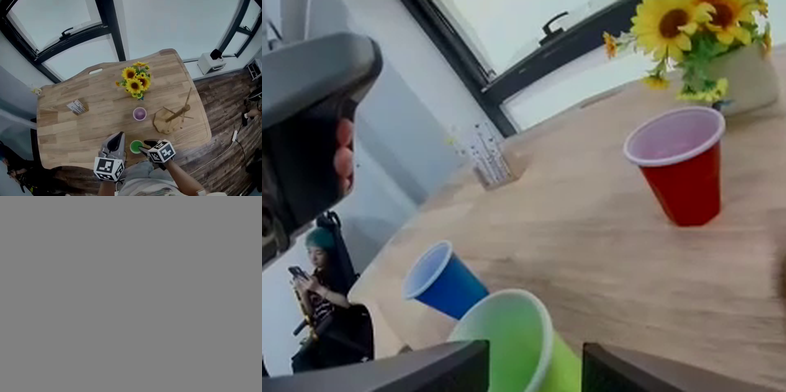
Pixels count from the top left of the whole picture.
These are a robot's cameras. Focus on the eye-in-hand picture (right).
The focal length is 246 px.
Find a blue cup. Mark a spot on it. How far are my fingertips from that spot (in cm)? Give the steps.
Where the fingertips would meet: pixel (520, 339), depth ≈ 10.7 cm
Blue cup: pixel (442, 285), depth ≈ 22.3 cm
Forward = object depth - fingertip depth = 22.3 - 10.7 = 11.6 cm
Right of the fingertips ≈ -8.1 cm
Down from the fingertips ≈ 0.6 cm
Distance = √(forward² + right² + down²) = √(11.6² + (-8.1)² + 0.6²) = 14.2 cm
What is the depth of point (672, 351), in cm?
13.2
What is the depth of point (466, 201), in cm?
59.8
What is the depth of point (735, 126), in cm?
23.0
